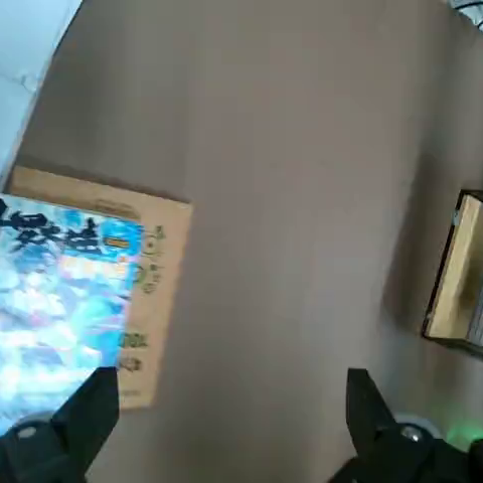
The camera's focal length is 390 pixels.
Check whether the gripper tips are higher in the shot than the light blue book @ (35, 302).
No.
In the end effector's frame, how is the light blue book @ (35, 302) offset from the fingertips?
Shift 18.7cm to the left, 2.1cm down and 17.8cm forward.
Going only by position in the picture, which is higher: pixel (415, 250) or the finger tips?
Pixel (415, 250) is higher in the picture.
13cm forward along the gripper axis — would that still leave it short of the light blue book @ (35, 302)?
yes
